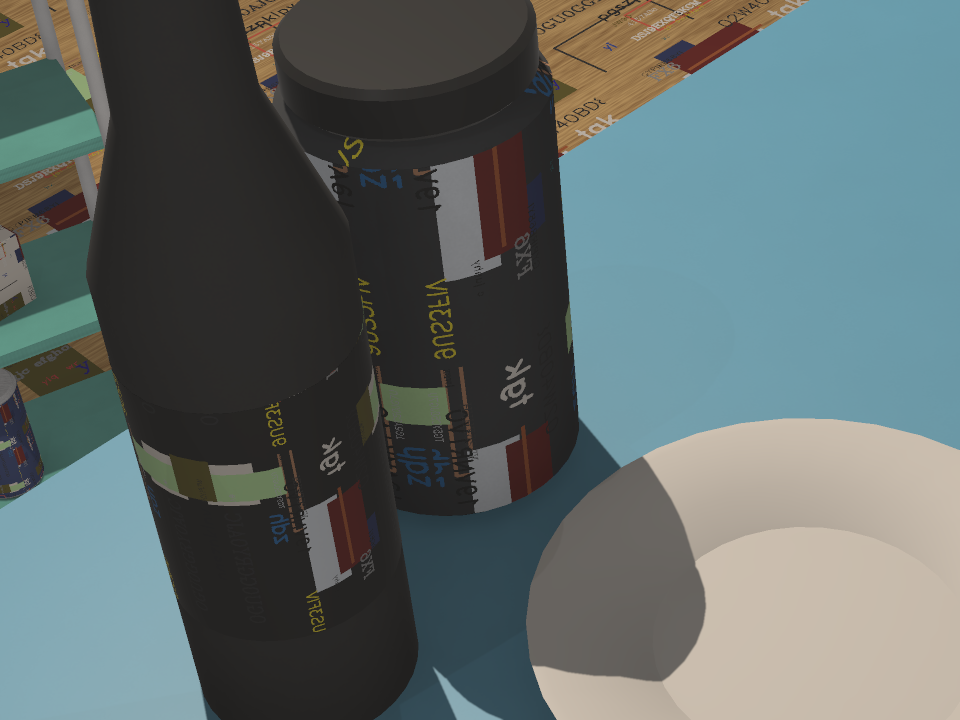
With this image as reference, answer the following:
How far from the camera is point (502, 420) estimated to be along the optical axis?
0.528m

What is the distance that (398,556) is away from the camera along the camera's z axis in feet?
1.597

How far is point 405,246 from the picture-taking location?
1.593 ft

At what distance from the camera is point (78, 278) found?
1.843 metres

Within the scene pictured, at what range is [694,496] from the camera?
0.537 m

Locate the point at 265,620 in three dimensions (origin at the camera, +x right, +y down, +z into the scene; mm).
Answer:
(-52, 63, 466)

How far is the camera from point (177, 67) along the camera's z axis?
0.383 metres

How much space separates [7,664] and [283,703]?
0.296ft

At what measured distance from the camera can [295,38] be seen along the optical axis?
484mm

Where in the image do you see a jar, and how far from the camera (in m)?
[446,232], 0.484 m

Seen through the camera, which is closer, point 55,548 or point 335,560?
point 335,560

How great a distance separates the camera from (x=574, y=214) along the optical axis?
664 millimetres

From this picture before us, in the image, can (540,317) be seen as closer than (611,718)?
No

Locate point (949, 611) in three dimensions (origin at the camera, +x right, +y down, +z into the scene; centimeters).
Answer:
(12.4, 6.6, 50.5)

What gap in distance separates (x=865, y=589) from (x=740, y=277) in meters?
0.146

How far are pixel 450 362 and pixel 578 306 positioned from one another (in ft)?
0.402

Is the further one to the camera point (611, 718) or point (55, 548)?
point (55, 548)

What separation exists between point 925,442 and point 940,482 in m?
0.014
